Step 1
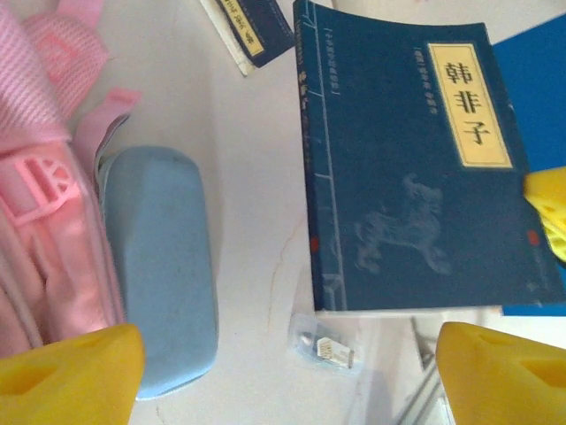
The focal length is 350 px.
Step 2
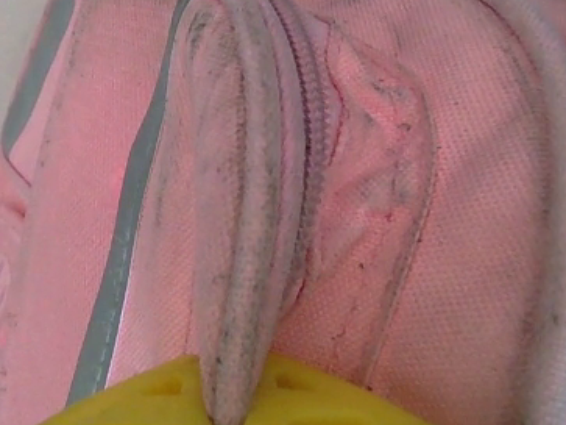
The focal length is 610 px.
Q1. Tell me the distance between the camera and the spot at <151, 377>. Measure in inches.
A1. 3.3 inches

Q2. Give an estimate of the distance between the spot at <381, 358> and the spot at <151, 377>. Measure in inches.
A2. 1.4 inches

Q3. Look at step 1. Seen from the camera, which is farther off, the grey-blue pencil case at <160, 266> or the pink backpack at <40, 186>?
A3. The grey-blue pencil case

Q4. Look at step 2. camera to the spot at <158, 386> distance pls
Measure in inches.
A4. 3.2 inches

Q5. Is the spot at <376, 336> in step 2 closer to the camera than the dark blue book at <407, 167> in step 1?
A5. Yes

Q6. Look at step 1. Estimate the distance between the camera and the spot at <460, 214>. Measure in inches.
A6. 7.0 inches

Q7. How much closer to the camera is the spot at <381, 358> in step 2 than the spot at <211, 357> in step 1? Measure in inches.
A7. 6.3 inches

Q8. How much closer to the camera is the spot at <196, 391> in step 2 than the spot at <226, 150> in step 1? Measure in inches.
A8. 10.7 inches

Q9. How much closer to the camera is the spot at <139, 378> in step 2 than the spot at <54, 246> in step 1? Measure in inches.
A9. 3.9 inches

